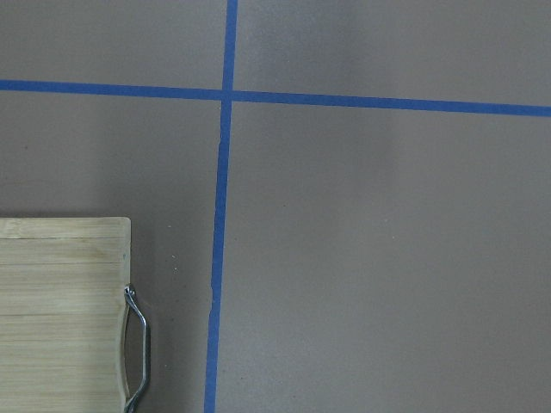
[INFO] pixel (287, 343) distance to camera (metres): 0.384
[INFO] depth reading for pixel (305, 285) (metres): 0.388
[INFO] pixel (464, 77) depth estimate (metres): 0.405
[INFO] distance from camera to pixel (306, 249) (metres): 0.390
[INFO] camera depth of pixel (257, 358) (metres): 0.382
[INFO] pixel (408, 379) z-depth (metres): 0.387
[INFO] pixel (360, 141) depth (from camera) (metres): 0.397
